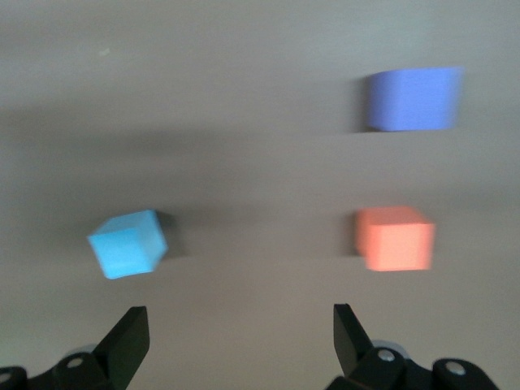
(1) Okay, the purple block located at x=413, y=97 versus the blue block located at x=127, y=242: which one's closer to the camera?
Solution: The purple block.
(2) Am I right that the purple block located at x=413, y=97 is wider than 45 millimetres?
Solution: Yes.
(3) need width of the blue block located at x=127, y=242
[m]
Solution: About 0.085 metres.
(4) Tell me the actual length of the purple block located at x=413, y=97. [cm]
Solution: About 10.7 centimetres.
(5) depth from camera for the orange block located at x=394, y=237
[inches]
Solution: About 14.4 inches.
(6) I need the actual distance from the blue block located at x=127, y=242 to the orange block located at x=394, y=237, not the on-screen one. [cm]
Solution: About 31.3 centimetres.
